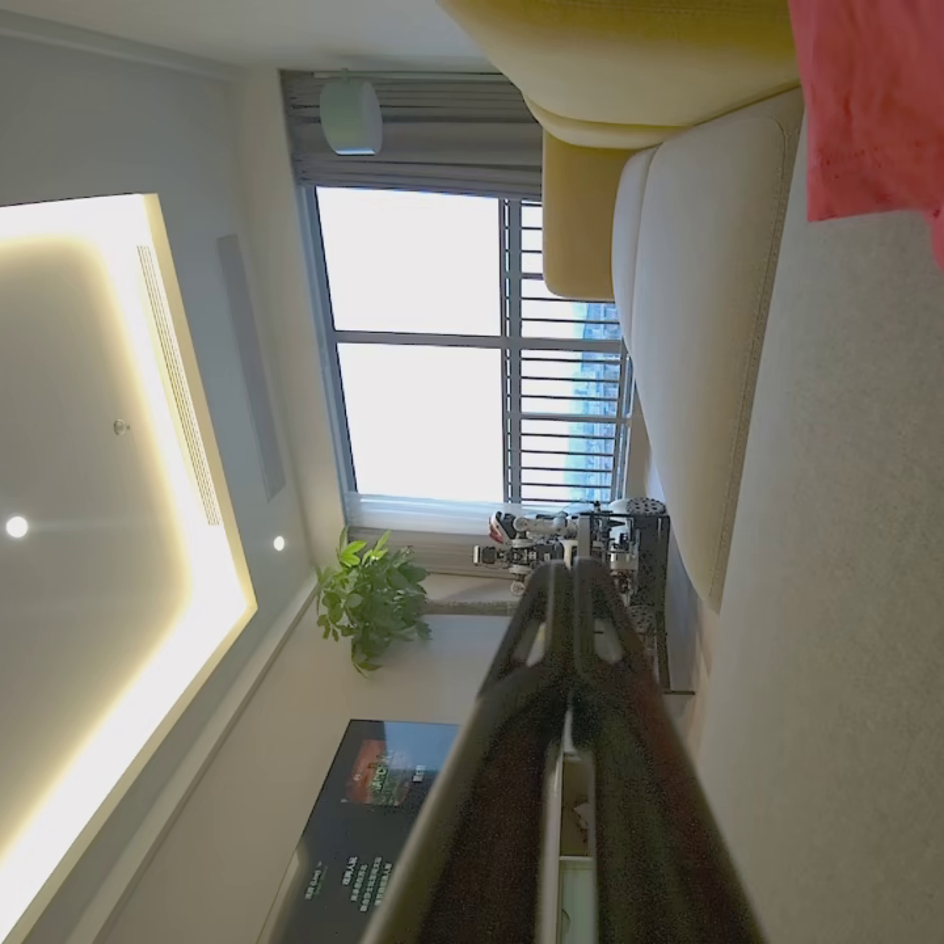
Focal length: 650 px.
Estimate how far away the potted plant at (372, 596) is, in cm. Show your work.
True size ≈ 72.5 cm
Endpoints: (330, 638), (414, 557)
Apparent size = √((414 − 330)² + (638 − 557)²) = 117 px
Depth = focal length × true size / apparent size = 650 × 72.5 / 117 = 402.8 cm
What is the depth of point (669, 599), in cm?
305.4
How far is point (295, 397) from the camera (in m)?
4.078
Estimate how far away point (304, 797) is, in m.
3.086
